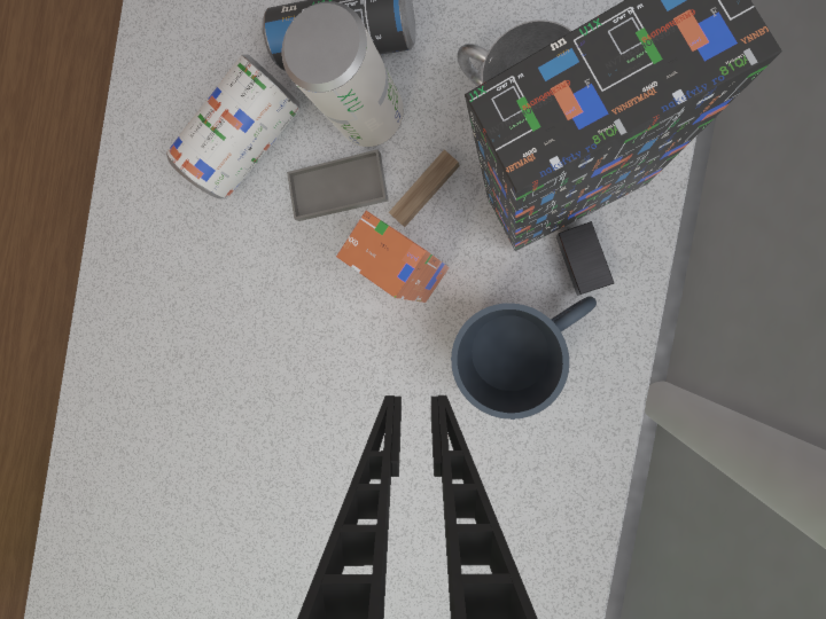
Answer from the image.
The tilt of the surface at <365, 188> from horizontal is 0°.
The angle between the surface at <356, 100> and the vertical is 0°.
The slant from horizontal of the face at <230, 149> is 50°.
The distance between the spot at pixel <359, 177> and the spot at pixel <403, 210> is 2 inches.
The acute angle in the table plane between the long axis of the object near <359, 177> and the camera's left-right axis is 10°.
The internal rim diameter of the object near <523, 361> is 3 inches.
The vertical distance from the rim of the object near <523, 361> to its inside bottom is 3 inches.
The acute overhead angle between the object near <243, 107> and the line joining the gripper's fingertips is 46°.
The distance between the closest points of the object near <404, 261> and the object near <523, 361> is 2 inches.
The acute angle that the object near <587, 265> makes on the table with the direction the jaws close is 72°.
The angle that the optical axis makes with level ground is 78°.
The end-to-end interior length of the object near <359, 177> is 4 inches.
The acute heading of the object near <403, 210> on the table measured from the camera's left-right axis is 46°.
